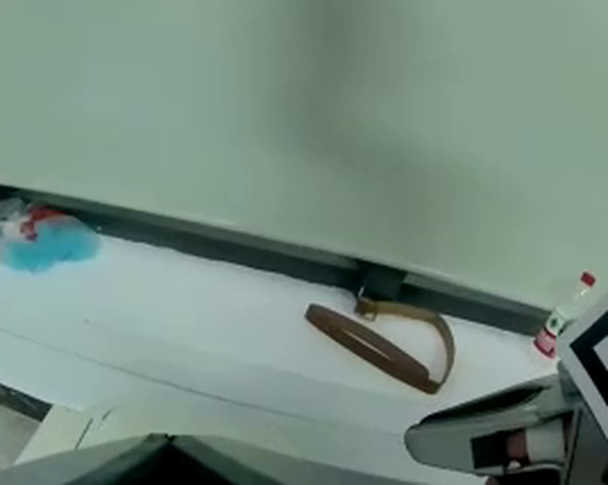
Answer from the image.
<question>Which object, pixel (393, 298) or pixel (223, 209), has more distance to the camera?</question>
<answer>pixel (393, 298)</answer>
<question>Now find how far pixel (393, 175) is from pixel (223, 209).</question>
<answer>29.8 centimeters</answer>
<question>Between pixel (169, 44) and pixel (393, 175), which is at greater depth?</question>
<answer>pixel (393, 175)</answer>
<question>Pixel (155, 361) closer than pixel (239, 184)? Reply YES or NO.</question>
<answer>YES</answer>
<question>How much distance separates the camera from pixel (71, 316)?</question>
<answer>43.4 centimeters</answer>
